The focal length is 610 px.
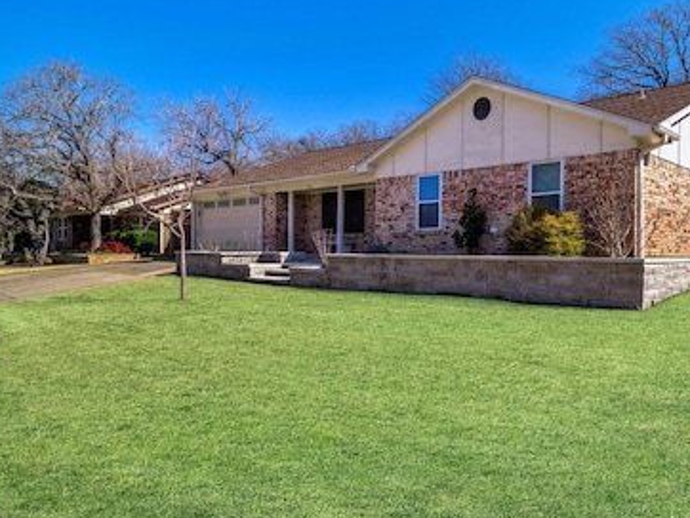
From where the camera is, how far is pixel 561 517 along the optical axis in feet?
9.35

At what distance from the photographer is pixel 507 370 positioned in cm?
561

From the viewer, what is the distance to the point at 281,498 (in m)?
3.29

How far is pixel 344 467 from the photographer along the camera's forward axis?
143 inches

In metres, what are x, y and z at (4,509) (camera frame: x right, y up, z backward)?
(-1.70, -1.27, -3.51)

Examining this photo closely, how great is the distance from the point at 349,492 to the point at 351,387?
203 centimetres

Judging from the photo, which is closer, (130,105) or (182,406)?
(182,406)

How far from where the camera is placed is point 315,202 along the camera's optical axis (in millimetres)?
21100

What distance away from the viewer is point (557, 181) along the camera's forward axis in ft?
44.2

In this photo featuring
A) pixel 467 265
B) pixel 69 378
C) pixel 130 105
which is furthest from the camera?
pixel 130 105

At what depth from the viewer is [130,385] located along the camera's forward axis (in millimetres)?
5883

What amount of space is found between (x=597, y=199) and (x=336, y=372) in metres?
9.12

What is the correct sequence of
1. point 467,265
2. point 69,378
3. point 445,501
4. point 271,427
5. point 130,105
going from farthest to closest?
point 130,105, point 467,265, point 69,378, point 271,427, point 445,501

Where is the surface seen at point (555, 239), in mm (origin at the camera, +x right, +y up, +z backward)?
(4355, 406, -12031)

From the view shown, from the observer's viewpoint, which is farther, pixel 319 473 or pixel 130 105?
pixel 130 105

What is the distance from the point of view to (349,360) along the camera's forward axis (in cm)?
629

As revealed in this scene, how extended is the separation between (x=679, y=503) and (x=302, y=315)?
7.01m

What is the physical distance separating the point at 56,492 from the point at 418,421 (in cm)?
217

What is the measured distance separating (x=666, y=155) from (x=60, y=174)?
24964mm

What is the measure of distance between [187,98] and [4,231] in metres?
13.7

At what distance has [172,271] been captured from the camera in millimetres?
19320

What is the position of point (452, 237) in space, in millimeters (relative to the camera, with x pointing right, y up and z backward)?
(2823, 572, -15496)

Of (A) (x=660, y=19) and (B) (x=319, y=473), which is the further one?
(A) (x=660, y=19)
